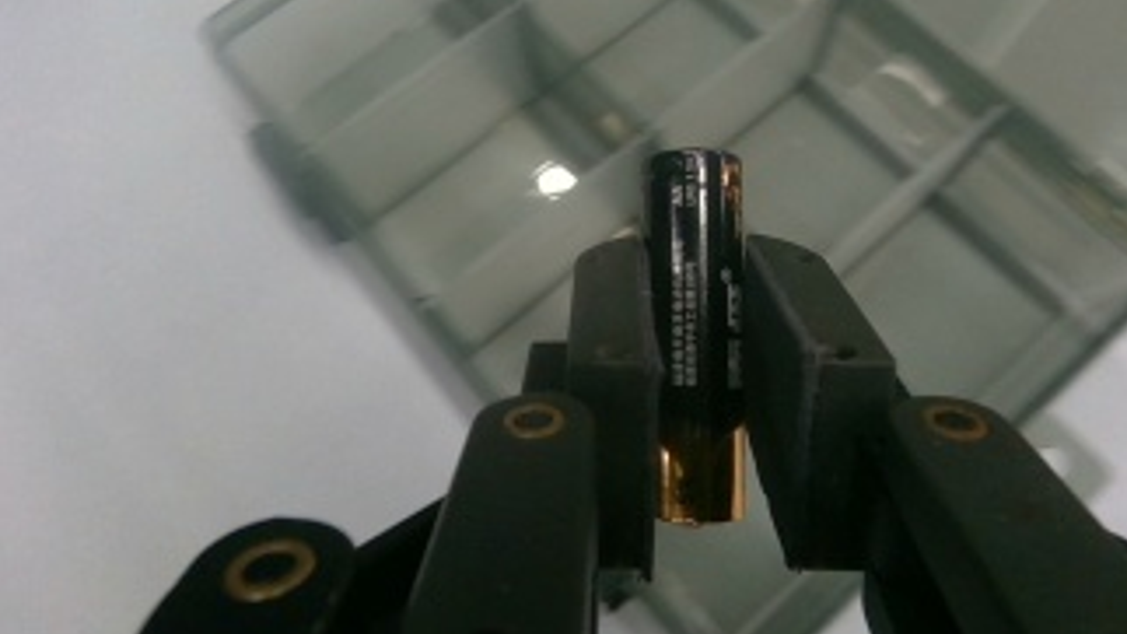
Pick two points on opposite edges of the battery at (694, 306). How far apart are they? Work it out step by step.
Actual size ≈ 4.5 cm
Edge pixels: (694, 152), (694, 523)
Size in the image = 523 - 152 = 371 px
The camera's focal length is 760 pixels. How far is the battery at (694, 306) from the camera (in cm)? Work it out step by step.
Depth = focal length * actual size / size in the image = 760 * 4.5 / 371 = 9.2 cm
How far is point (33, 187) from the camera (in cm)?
22.2
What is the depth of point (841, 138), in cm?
21.2
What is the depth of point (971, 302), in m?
0.20
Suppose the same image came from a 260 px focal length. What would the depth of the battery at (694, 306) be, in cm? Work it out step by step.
Depth = focal length * actual size / size in the image = 260 * 4.5 / 371 = 3.2 cm
